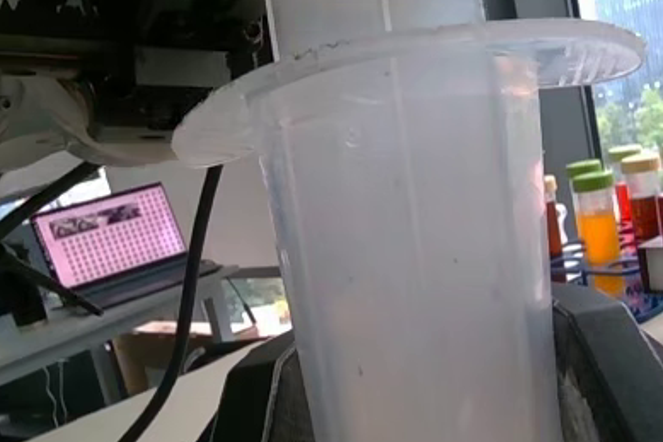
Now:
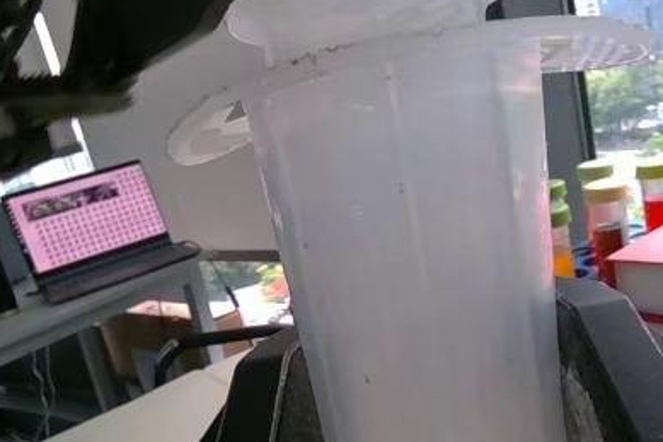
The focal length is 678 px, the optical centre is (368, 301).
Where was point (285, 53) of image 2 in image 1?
moved
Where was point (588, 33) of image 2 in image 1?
on the gripper
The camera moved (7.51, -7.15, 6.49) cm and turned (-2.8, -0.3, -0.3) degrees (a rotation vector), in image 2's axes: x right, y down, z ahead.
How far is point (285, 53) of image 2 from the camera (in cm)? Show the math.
Same point in image 1: it moved, so can't triangulate
Depth by eye ~ 7.7 cm
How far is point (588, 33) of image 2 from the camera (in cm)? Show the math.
Same point in image 1: it moves with the camera, so can't triangulate
Depth by eye ~ 7.2 cm
